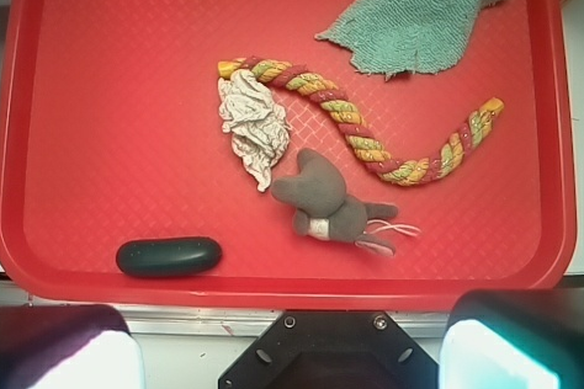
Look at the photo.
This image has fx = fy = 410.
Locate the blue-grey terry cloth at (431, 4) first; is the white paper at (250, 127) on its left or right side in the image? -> Left
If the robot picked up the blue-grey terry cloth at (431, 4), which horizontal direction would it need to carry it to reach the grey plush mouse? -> Left
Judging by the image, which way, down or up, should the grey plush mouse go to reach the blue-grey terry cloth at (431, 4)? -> Up
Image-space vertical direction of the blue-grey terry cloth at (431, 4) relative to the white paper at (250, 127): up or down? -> Up
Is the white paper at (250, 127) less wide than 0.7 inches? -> Nope
